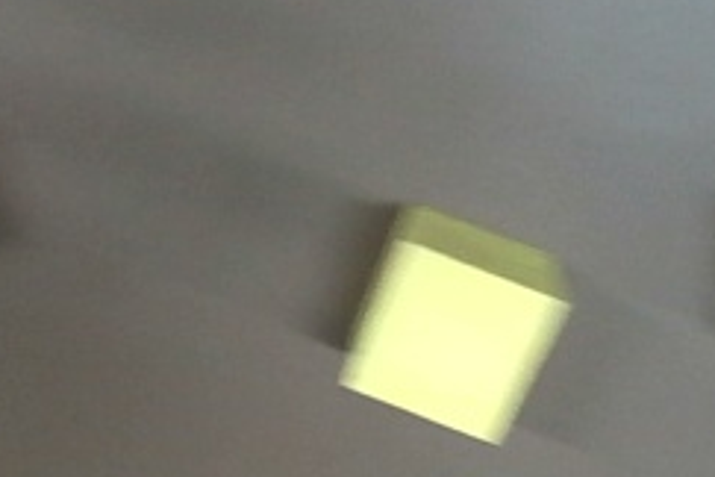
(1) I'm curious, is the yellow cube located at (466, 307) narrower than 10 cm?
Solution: yes
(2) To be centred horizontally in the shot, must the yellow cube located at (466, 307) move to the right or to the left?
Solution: left
